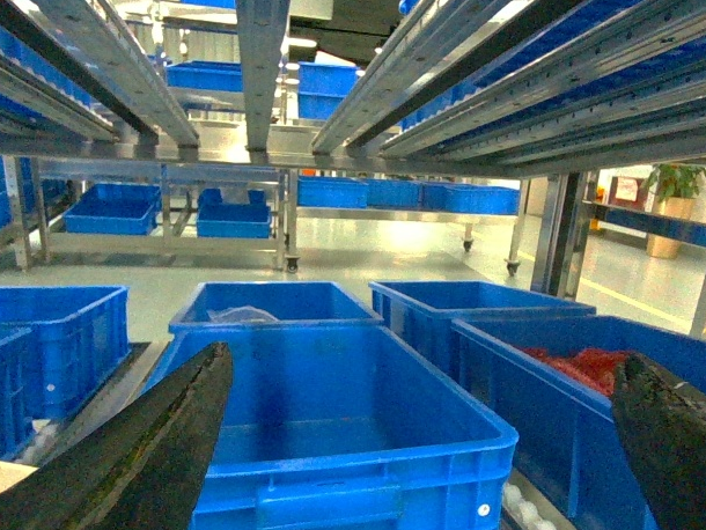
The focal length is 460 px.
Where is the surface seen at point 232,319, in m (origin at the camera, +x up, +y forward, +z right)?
(-0.109, 0.906, -0.239)

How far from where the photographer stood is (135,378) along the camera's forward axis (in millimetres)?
935

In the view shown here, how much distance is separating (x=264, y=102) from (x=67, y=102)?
378 mm

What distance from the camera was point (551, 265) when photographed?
3.664 feet

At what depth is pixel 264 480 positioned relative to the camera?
1.047ft

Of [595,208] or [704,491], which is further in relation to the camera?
[595,208]

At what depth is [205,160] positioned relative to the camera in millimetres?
1041

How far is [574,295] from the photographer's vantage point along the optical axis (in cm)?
114.4

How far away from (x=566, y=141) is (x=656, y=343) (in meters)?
0.409

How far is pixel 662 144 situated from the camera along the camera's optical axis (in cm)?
75.4

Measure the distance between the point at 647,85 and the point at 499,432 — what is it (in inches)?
17.90

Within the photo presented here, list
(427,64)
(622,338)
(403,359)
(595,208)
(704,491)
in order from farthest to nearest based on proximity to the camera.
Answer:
(595,208)
(622,338)
(403,359)
(427,64)
(704,491)

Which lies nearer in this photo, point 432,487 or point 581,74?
point 432,487

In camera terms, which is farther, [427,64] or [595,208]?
[595,208]

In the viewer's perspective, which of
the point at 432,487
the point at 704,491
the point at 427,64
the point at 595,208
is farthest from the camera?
the point at 595,208

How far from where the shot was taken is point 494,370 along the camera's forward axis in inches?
26.34

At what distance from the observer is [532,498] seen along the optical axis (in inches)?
21.87

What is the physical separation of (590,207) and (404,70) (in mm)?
819

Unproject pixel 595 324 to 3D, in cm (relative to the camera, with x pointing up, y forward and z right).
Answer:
(-11.5, 86.9, 46.6)

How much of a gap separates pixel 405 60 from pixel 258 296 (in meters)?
0.792

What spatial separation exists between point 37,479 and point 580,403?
522 mm

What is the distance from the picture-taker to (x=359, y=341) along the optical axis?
29.30 inches

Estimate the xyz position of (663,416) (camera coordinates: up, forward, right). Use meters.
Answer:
(-0.027, 0.081, 0.056)
